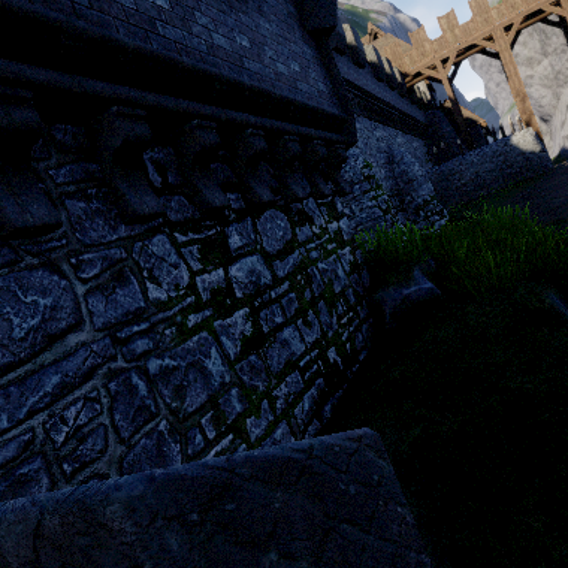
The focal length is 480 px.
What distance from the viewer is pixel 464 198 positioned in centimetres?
3123

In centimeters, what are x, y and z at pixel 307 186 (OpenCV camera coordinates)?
(38, -151, 731)

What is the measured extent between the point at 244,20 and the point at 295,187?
7.12 ft

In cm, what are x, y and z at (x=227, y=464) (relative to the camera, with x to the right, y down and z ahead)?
(-14, 47, 129)

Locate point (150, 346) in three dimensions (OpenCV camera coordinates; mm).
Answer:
(-997, 465, 3764)

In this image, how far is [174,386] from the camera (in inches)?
151

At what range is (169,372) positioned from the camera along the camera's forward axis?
3839 millimetres

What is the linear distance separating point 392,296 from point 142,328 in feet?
15.1

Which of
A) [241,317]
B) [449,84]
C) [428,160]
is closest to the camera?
[241,317]

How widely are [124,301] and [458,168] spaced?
104 ft

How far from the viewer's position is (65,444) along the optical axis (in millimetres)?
2993

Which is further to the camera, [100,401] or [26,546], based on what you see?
[100,401]

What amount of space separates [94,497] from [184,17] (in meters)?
4.86

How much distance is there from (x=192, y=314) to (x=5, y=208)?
1691 mm

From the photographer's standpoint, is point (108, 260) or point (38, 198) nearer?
point (38, 198)

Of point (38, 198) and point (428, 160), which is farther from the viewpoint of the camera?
point (428, 160)

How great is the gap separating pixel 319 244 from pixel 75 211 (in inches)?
156

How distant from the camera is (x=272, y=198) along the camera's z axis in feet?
19.0

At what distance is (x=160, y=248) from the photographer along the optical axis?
4192mm

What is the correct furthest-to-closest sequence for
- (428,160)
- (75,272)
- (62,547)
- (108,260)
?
(428,160)
(108,260)
(75,272)
(62,547)

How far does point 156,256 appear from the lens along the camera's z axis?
13.5ft

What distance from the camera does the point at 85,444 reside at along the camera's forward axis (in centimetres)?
310

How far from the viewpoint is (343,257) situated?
7617mm
